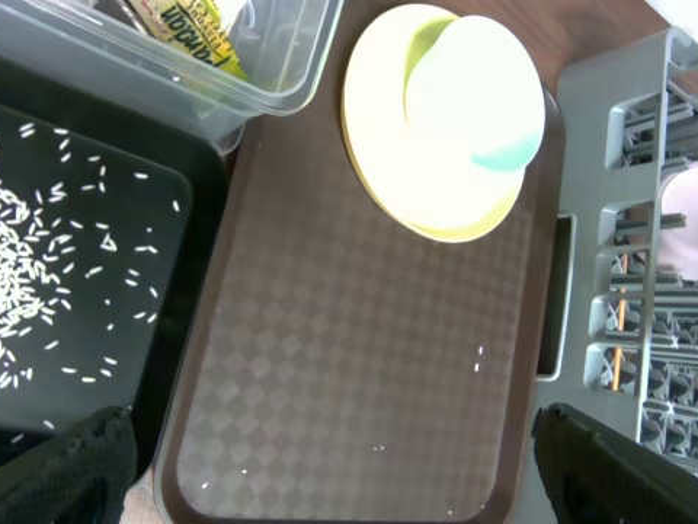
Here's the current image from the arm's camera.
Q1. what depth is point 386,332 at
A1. 35.3 cm

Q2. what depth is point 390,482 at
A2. 34.8 cm

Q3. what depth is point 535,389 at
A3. 42.4 cm

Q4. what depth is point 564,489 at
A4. 8.5 cm

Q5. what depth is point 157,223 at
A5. 27.3 cm

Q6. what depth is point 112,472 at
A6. 8.8 cm

